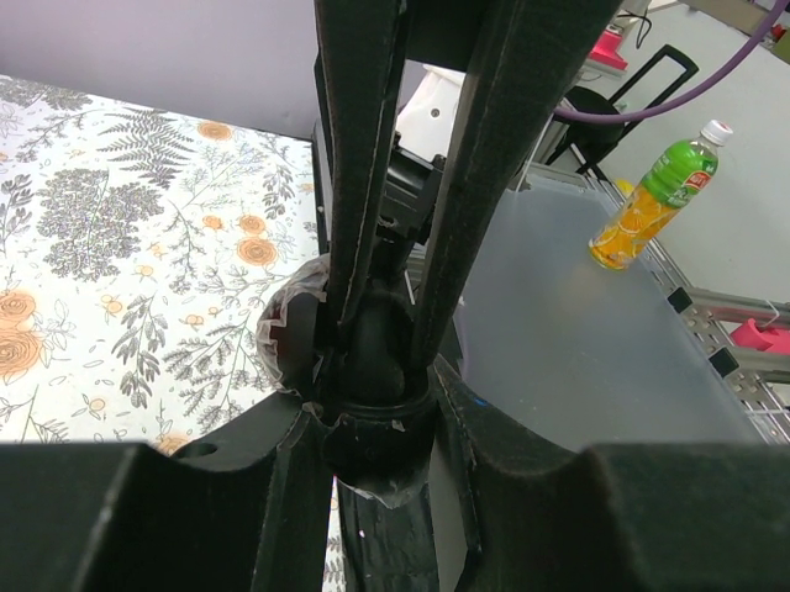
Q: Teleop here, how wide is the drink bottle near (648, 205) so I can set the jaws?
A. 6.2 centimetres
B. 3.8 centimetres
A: A
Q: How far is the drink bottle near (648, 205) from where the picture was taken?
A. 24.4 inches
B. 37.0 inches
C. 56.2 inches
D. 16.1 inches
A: A
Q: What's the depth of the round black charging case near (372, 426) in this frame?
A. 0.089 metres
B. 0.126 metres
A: A
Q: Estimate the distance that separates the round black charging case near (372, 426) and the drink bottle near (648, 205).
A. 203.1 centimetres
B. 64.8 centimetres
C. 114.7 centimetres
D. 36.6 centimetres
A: B
